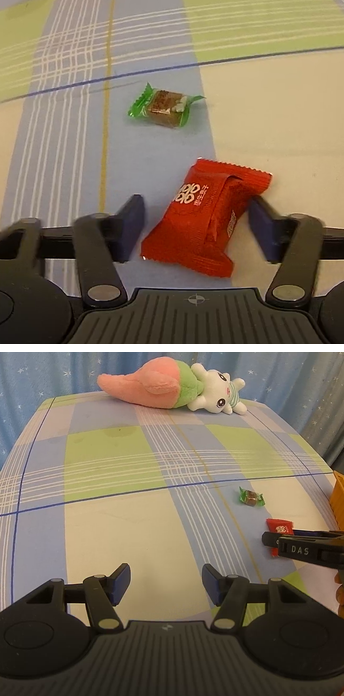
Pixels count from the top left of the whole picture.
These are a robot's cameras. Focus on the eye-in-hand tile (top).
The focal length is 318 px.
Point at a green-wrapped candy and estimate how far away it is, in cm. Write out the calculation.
Pixel: (165, 107)
Endpoints: (160, 125), (168, 91)
Size in the image = sqrt((168 - 160)^2 + (125 - 91)^2) = 35 px
True size: about 2.3 cm
Depth = focal length * true size / size in the image = 318 * 2.3 / 35 = 20.9 cm
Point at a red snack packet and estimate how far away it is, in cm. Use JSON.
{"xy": [207, 221], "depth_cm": 14.3}
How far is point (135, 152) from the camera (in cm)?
19.9
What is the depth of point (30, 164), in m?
0.201
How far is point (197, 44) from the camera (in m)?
0.254
